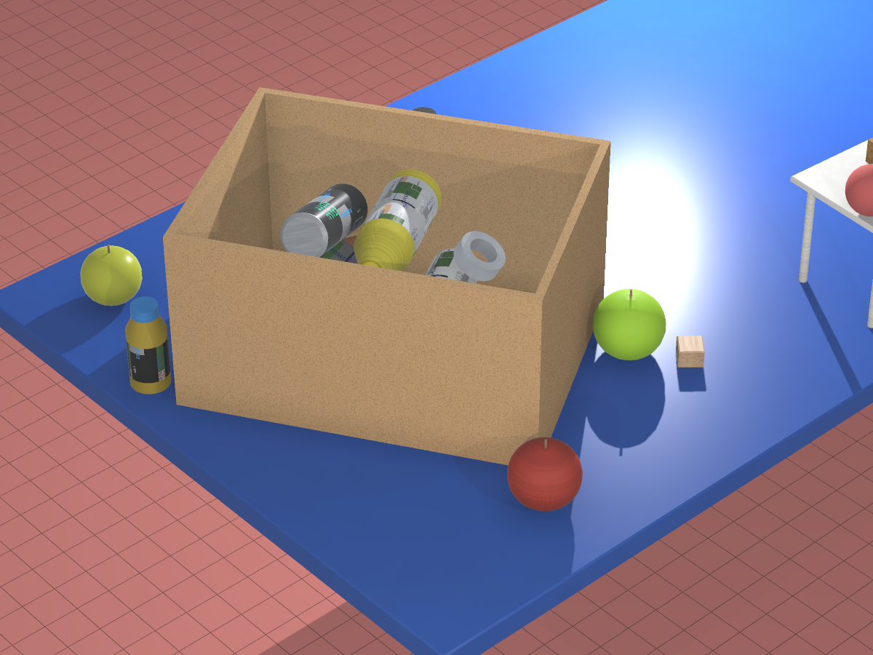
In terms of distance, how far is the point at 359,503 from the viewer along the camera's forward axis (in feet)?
8.68

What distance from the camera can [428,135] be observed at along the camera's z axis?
2835 millimetres

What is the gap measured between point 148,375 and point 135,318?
7.0 cm

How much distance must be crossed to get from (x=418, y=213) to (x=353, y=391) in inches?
8.32

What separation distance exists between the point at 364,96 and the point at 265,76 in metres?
0.20

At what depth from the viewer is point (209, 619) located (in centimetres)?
366.1

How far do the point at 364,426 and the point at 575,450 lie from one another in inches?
8.75

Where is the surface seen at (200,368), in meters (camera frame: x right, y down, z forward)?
(-0.250, 0.043, 2.736)

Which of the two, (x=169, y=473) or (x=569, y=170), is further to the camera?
(x=169, y=473)

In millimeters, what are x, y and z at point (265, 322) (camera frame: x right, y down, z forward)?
(-176, -5, 2672)

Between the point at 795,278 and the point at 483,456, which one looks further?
the point at 795,278

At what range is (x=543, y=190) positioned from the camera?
2835mm

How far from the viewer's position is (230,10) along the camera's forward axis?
501.9cm

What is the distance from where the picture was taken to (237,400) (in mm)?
2748

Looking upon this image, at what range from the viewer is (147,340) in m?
2.75

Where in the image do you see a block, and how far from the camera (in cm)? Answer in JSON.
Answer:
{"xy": [690, 351], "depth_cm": 281.1}

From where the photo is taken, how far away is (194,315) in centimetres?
269.4

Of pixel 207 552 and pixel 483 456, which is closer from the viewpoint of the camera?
pixel 483 456
